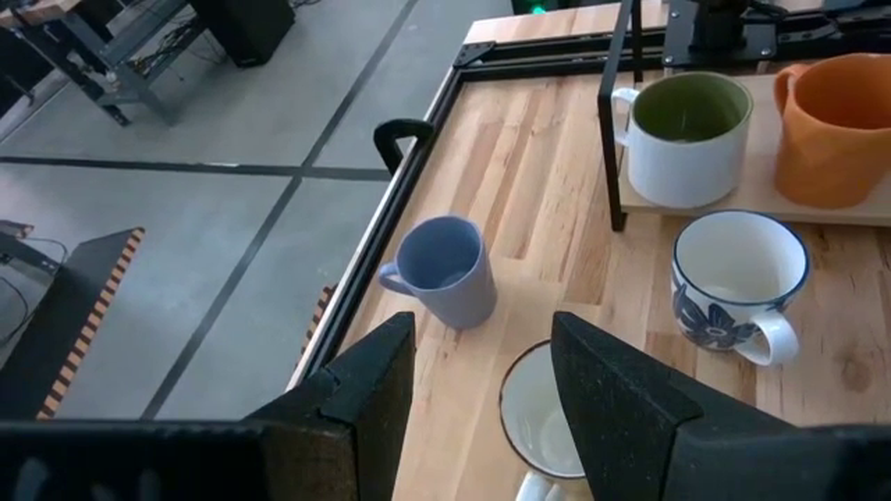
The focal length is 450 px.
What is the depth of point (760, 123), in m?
0.47
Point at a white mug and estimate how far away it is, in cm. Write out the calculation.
Pixel: (741, 263)
Edge pixels: (729, 348), (747, 211)
Size in pixels = sqrt((747 - 729)^2 + (348 - 211)^2) = 138 px
Real size ≈ 11.0 cm
Distance from the camera = focal length * real size / size in pixels = 450 * 11.0 / 138 = 35.9 cm
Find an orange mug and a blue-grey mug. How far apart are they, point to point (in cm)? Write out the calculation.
Orange mug: at (833, 157), depth ≈ 33.9 cm
Blue-grey mug: at (440, 269), depth ≈ 48.1 cm
Difference in the image plane ≈ 31.4 cm
Depth difference = 48.1 - 33.9 = 14.2 cm
Straight-line distance = sqrt(difference in the image plane^2 + depth difference^2) = sqrt(31.4^2 + 14.2^2) = 34.5 cm
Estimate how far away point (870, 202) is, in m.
0.38
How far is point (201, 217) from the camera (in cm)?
232.9
